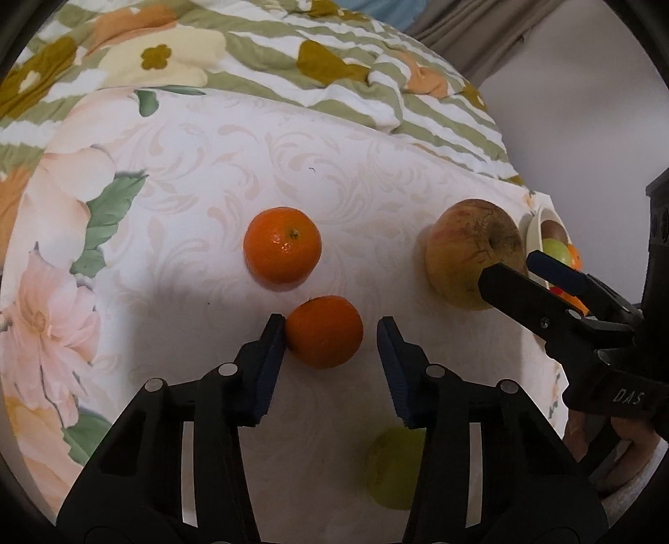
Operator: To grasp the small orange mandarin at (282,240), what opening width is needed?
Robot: roughly 3.6 centimetres
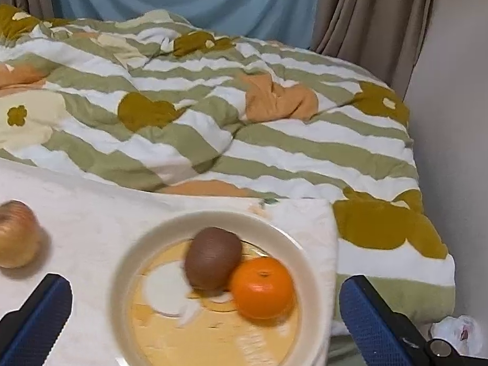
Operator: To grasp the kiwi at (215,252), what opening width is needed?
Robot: roughly 4.5 centimetres
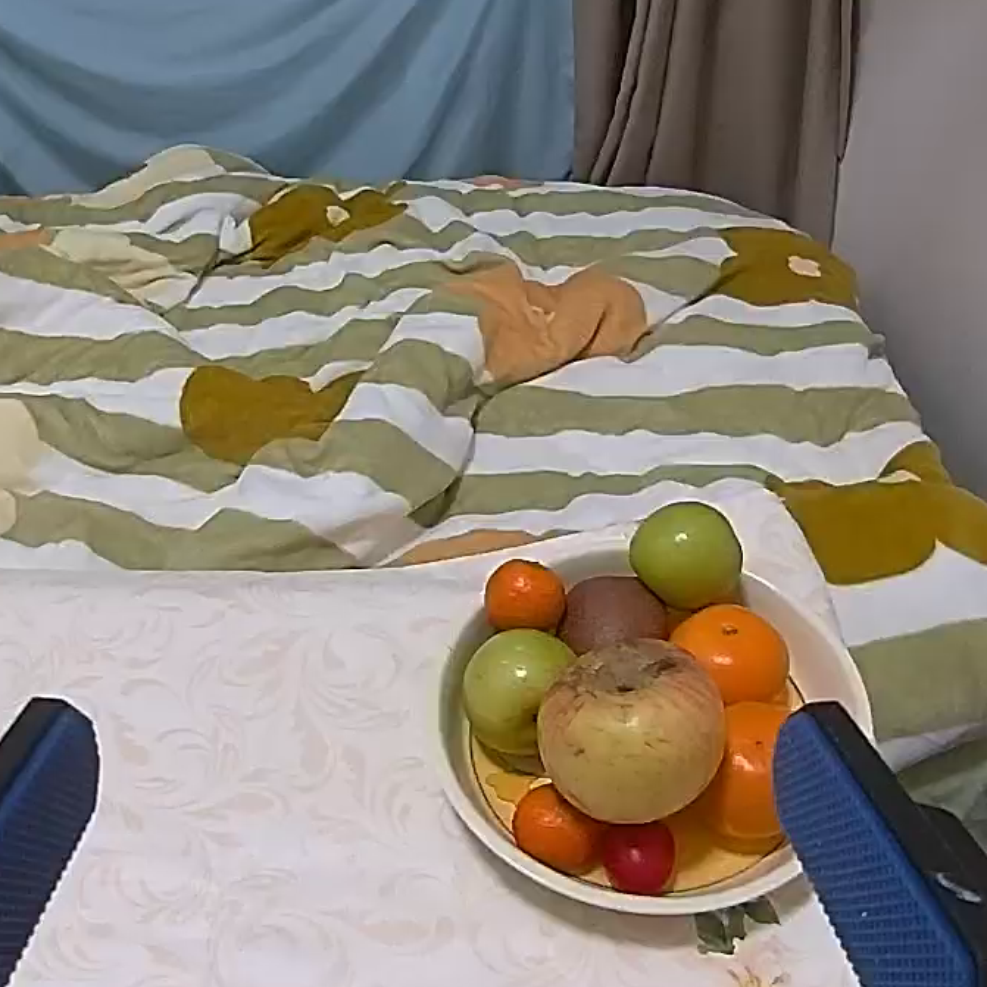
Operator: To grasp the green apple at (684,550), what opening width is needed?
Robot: roughly 5.1 centimetres
